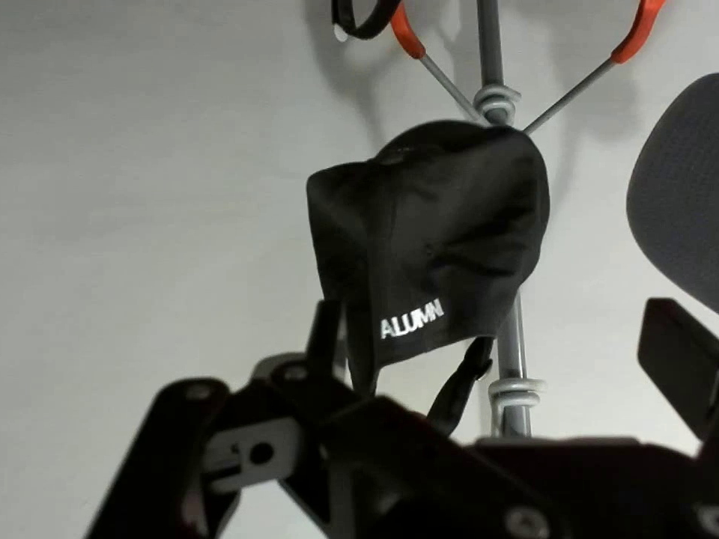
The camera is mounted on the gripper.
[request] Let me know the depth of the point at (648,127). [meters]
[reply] 0.819 meters
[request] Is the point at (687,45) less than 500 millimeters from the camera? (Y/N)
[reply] N
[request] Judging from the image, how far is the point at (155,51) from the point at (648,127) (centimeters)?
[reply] 80.9 centimeters
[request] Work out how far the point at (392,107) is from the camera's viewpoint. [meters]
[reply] 0.871 meters
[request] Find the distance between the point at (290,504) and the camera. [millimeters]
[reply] 705 millimeters
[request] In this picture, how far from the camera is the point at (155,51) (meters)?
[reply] 0.947 meters
